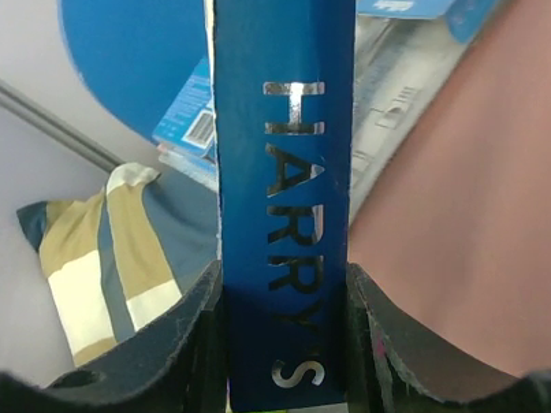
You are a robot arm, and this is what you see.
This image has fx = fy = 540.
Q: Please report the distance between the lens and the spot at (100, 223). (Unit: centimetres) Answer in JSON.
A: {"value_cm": 87.0}
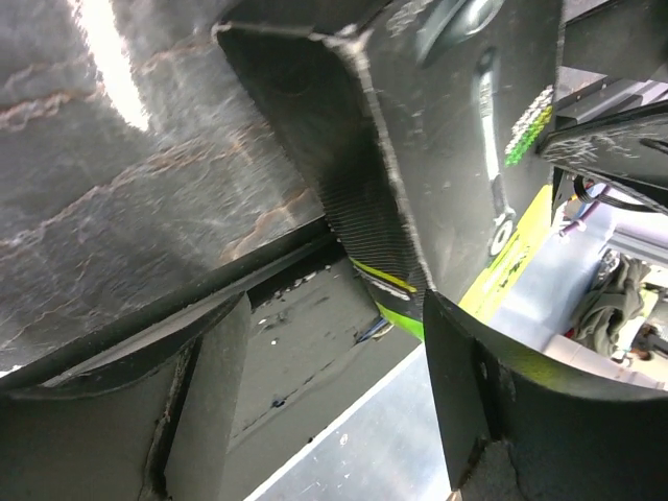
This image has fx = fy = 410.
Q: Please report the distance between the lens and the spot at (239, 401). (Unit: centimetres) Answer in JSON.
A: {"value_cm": 17.9}
